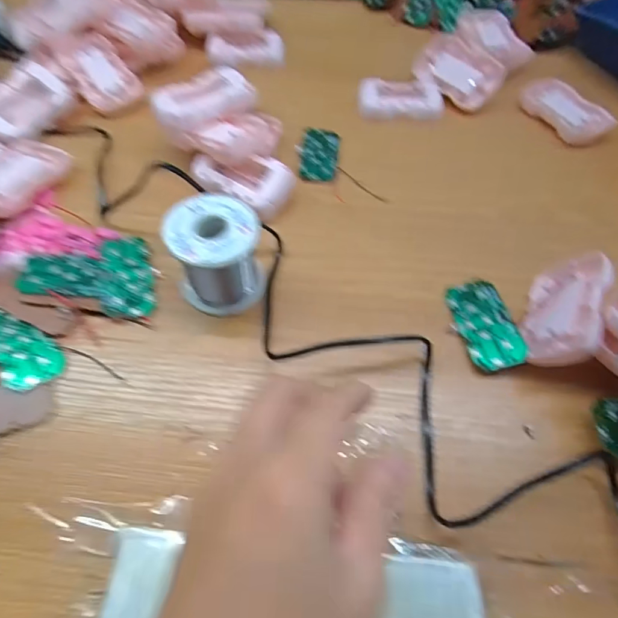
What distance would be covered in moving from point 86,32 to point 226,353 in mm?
392

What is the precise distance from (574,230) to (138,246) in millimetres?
373

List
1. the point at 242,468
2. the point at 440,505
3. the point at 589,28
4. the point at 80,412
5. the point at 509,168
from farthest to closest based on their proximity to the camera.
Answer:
1. the point at 589,28
2. the point at 509,168
3. the point at 80,412
4. the point at 440,505
5. the point at 242,468

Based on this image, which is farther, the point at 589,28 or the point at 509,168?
the point at 589,28

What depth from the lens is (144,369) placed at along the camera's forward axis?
300mm

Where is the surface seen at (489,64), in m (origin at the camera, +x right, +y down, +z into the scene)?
(0.187, -0.254, 0.443)

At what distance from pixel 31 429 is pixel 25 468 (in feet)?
0.078

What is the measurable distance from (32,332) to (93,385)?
6.3 centimetres

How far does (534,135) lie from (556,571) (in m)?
0.390

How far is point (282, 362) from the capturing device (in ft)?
0.919

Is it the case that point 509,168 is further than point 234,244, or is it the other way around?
point 509,168

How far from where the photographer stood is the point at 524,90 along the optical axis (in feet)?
1.512

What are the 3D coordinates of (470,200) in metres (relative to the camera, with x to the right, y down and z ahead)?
(0.150, -0.100, 0.397)

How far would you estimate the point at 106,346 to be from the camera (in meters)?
0.307

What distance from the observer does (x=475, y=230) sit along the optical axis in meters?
0.379

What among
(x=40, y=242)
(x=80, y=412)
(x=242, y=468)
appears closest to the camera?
(x=242, y=468)

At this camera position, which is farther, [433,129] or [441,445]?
[433,129]

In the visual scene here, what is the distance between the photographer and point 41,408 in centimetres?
28.1

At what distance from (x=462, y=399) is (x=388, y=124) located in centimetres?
29.2

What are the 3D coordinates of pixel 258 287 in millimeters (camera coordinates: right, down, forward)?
(-39, -17, 331)

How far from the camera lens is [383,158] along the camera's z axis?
16.57 inches

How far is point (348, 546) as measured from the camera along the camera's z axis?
0.449 ft

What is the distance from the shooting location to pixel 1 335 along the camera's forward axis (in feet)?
0.987
